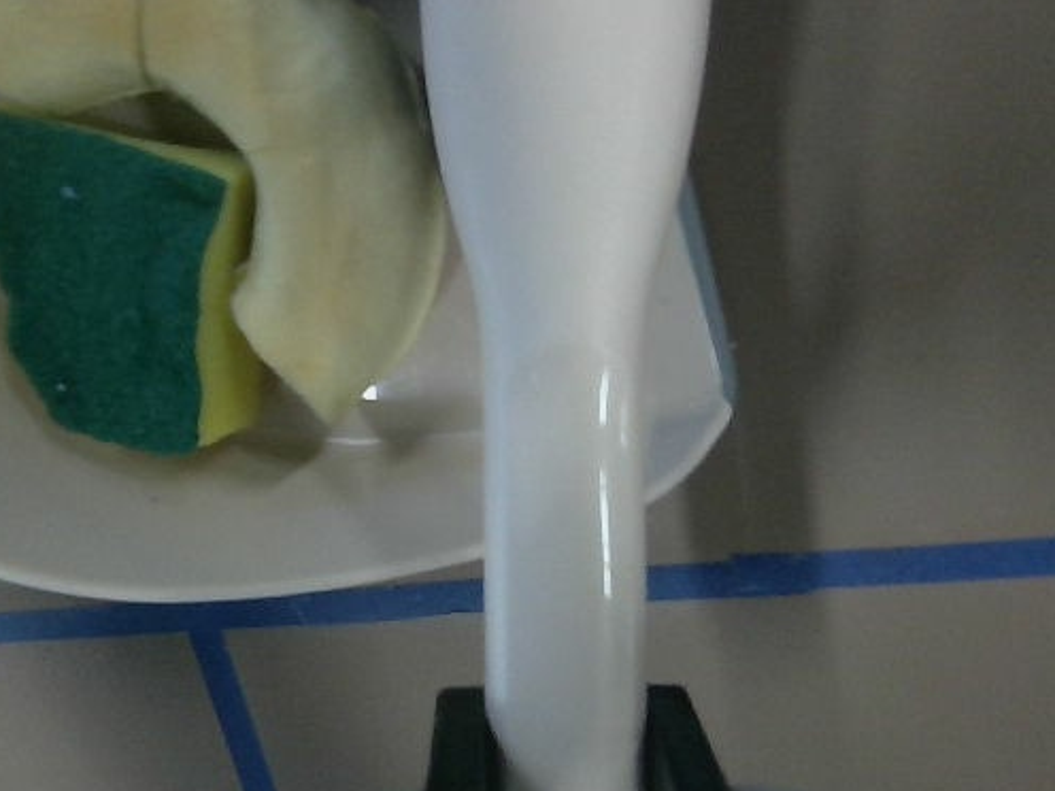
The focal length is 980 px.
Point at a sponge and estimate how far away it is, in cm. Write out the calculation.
Position in the image: (103, 285)
Edge pixels: (90, 125), (105, 444)
Apparent size = sqrt((105 - 90)^2 + (444 - 125)^2) = 319 px
True size: about 6.6 cm
Distance from the camera = focal length * true size / apparent size = 980 * 6.6 / 319 = 20.3 cm
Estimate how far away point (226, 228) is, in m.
0.184
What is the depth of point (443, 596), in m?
0.246
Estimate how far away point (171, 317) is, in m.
0.192
